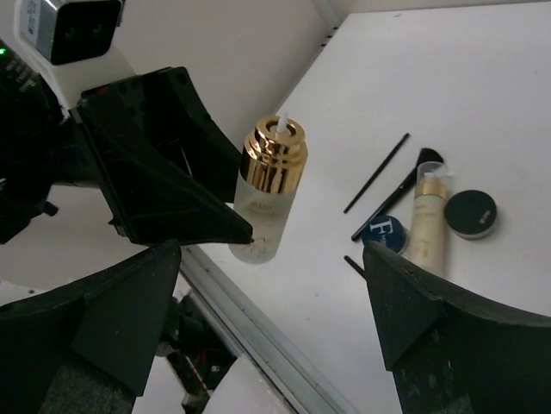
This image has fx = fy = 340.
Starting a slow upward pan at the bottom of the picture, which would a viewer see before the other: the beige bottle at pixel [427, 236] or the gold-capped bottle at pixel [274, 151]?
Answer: the beige bottle
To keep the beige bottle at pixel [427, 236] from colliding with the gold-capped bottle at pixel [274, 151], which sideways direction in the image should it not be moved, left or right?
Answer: left
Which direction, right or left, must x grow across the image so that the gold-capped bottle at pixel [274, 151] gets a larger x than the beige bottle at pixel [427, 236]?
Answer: left
